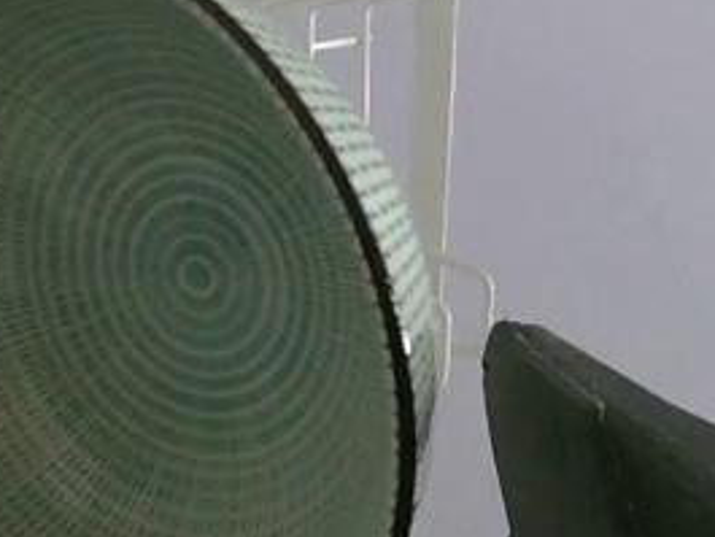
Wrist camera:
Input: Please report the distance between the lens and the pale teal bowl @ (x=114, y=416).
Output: 16.0 cm
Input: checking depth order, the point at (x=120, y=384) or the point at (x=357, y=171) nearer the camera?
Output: the point at (x=357, y=171)
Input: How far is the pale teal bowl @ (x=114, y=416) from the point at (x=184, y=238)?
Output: 3.1 cm
